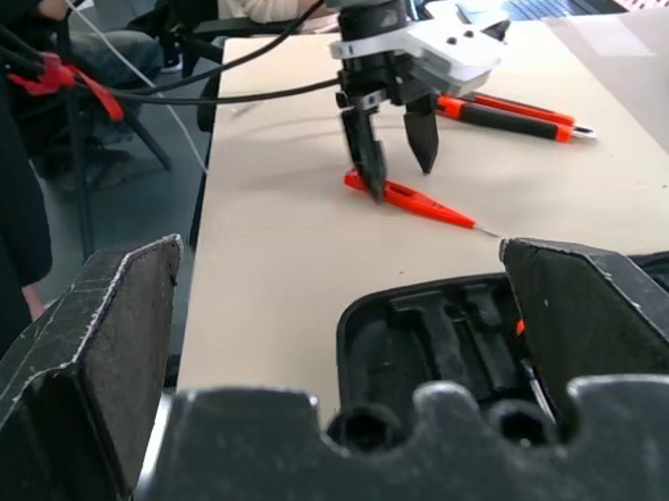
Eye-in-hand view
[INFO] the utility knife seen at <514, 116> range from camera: 46 cm
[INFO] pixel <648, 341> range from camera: 6 cm
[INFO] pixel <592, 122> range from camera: 47 cm
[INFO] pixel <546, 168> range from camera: 43 cm
